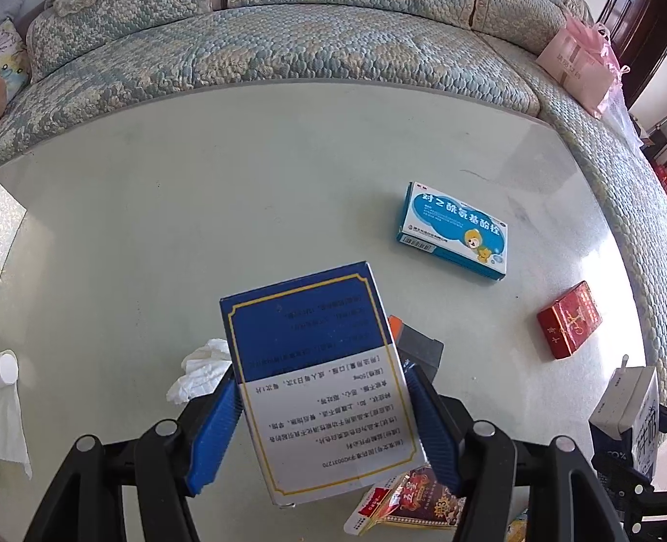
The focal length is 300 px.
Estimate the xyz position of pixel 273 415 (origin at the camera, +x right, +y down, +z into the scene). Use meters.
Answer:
(-0.021, 0.050, 0.094)

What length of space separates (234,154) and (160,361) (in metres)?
0.23

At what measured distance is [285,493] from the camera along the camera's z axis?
0.09 meters

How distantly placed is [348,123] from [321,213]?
0.14 m

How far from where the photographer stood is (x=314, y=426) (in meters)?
0.09

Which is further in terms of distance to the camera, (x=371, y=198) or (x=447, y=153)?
(x=447, y=153)

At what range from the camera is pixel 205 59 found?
50.8 cm

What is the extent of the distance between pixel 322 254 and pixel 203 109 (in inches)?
10.82

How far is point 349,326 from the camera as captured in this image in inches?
4.17

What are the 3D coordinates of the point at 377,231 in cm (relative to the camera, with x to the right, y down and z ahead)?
(4.0, -3.6, 27.1)

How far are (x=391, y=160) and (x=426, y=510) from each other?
334 mm

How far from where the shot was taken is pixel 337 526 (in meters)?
0.16

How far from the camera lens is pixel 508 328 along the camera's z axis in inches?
9.59

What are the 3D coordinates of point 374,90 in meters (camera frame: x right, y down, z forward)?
(0.061, -0.266, 0.376)

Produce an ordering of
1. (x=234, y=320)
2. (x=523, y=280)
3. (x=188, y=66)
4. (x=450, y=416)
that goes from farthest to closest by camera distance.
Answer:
(x=188, y=66), (x=523, y=280), (x=234, y=320), (x=450, y=416)

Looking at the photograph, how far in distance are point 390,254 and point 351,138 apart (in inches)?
6.10

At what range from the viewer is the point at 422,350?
8.06 inches

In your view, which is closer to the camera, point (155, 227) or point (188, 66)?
point (155, 227)

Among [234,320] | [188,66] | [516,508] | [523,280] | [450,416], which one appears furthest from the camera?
[188,66]

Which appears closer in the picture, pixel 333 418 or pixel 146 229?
pixel 333 418

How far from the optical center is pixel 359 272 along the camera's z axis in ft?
0.37

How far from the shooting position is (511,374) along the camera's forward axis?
0.23 meters

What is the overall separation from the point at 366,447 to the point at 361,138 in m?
0.32
